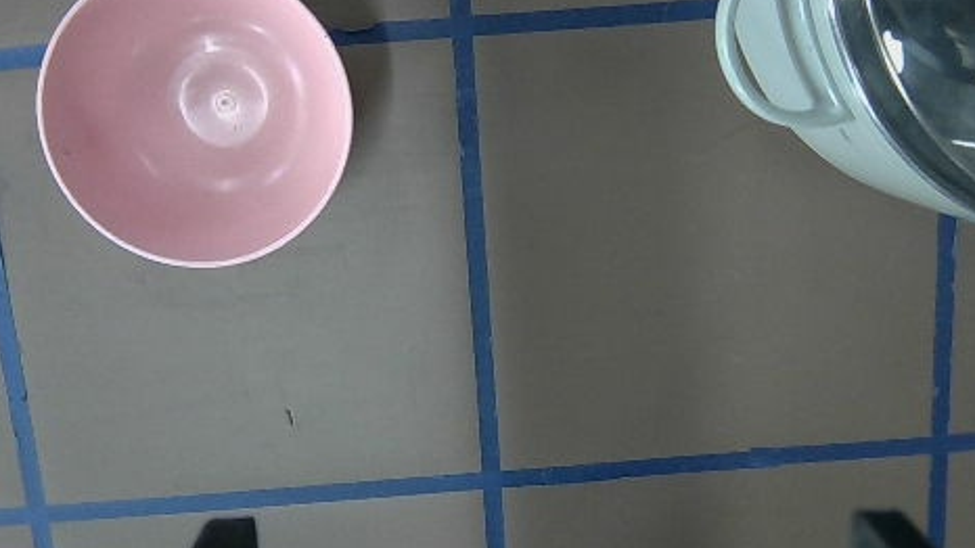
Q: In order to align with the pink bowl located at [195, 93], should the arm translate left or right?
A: left
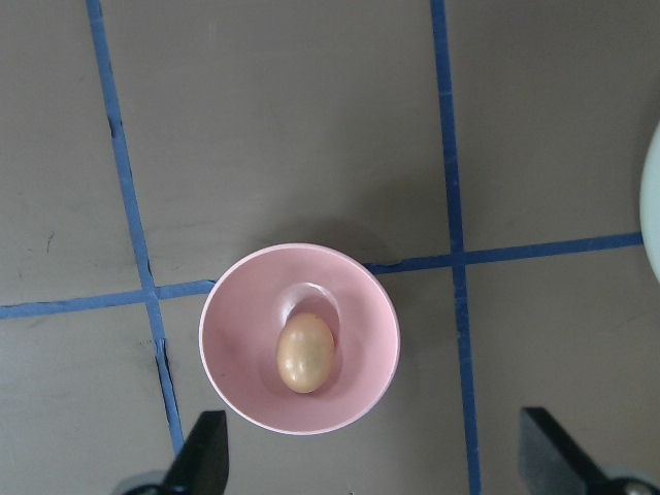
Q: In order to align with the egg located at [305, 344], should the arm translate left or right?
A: left
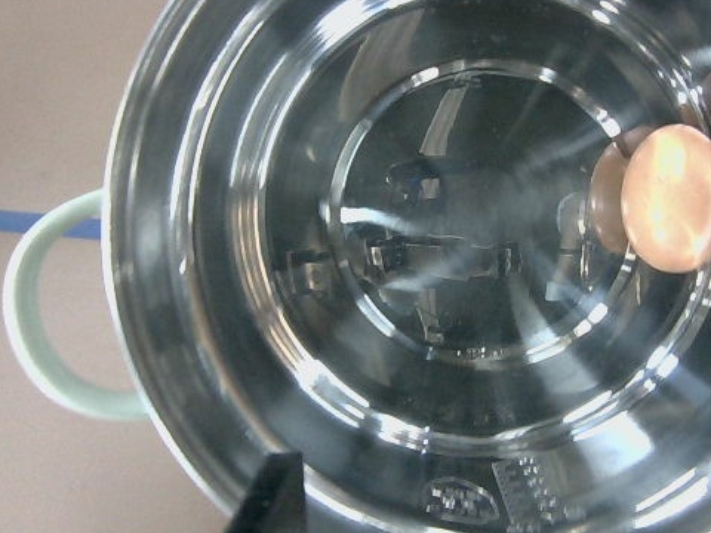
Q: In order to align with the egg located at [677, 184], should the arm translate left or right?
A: right
